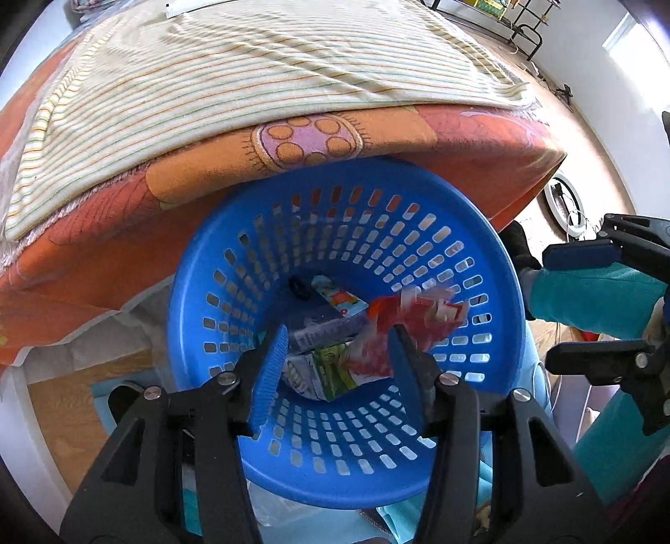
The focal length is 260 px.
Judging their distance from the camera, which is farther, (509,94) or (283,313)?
(283,313)

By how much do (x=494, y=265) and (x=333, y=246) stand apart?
0.189 metres

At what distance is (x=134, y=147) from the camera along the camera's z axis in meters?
0.091

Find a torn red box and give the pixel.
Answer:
(411, 318)

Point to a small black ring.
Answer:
(300,289)

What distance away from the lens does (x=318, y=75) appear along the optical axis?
0.410 feet

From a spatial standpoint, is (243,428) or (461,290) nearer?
(243,428)

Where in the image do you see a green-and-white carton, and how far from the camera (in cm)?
(331, 368), 28.3 cm

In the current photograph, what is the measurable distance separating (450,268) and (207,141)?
226 millimetres

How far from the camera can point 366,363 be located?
0.287m

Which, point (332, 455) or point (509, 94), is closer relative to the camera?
point (332, 455)

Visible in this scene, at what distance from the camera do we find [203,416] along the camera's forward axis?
0.180 ft

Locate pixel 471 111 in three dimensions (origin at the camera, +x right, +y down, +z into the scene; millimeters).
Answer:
(107, -120, 158)

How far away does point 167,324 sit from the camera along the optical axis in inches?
4.88

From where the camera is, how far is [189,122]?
10.1 centimetres

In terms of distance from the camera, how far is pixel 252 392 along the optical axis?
0.227 ft

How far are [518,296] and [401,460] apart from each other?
0.516 ft

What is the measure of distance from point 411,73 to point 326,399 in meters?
0.338

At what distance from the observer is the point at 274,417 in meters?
0.205

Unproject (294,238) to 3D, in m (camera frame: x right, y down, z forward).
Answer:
(-0.044, -0.027, 0.267)

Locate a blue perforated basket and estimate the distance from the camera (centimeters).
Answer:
(193,260), 13.8 centimeters
